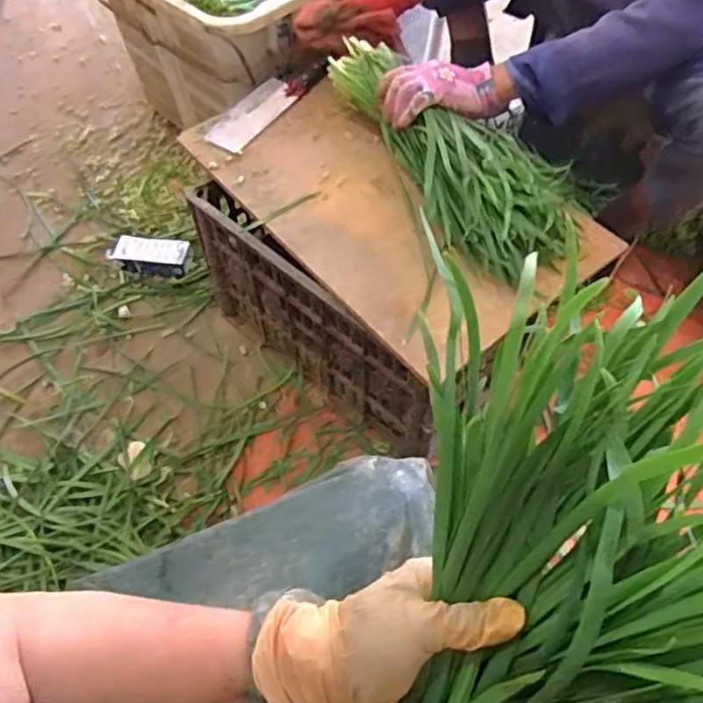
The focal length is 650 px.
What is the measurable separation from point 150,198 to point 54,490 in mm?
634

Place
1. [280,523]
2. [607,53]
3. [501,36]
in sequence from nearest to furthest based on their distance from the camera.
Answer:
[280,523] < [607,53] < [501,36]

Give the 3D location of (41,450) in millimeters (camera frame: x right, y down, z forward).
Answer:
(-493, 158, 1021)

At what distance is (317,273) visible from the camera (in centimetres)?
82.6

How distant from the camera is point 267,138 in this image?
0.988m

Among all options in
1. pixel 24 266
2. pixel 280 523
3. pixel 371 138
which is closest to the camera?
pixel 280 523

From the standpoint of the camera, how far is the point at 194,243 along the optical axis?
1.237 metres

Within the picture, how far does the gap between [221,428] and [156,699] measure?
673 mm

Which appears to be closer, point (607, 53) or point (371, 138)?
point (607, 53)

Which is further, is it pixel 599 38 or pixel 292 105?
pixel 292 105

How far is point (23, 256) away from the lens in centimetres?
123.3

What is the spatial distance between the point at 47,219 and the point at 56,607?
1101mm

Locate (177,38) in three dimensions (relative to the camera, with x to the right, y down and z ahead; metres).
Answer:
(-0.302, -0.543, 1.125)

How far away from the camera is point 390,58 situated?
95.8 centimetres

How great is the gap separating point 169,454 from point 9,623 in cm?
64.2

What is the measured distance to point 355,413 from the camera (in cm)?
103.7

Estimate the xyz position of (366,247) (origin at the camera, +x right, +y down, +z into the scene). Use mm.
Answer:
(20, -136, 844)

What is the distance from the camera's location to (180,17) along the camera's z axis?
1070 mm

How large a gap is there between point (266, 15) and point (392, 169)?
0.346m

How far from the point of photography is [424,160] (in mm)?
839

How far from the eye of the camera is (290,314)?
0.972m

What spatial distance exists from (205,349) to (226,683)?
813mm

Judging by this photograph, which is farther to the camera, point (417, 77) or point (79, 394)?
point (79, 394)
